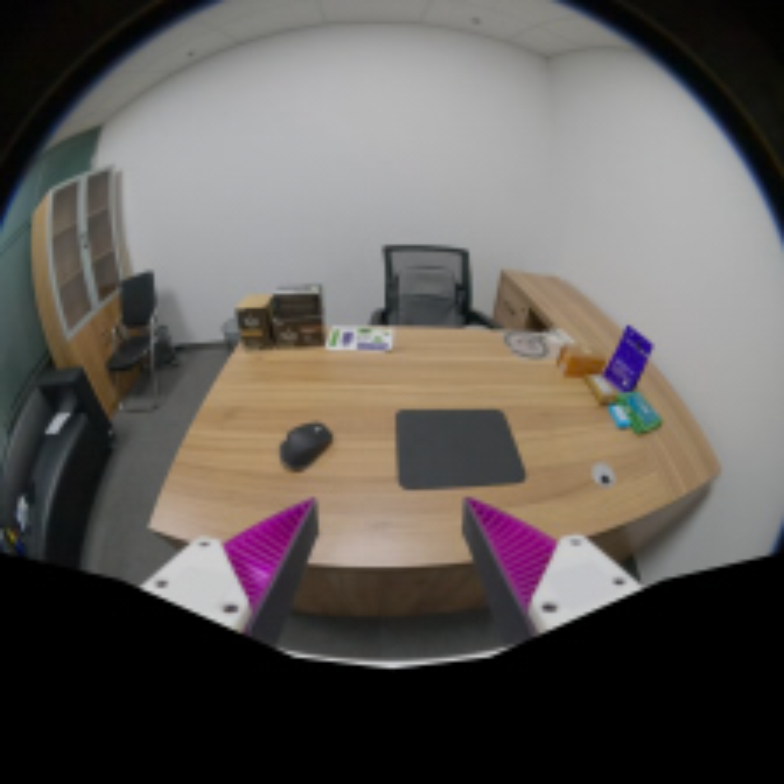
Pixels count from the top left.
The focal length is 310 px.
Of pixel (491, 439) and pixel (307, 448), pixel (307, 448) is higher.
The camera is 18.9 in above the table.
